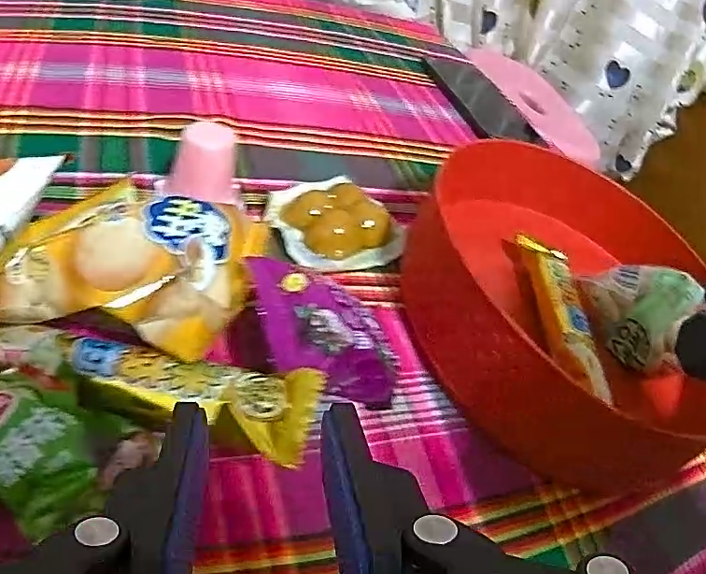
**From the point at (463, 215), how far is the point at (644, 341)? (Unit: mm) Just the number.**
135

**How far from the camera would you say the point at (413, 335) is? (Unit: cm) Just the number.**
27.6

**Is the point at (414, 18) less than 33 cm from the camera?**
no

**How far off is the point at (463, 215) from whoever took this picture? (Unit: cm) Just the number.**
35.0

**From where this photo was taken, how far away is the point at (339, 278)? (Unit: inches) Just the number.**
11.2

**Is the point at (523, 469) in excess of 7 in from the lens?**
yes

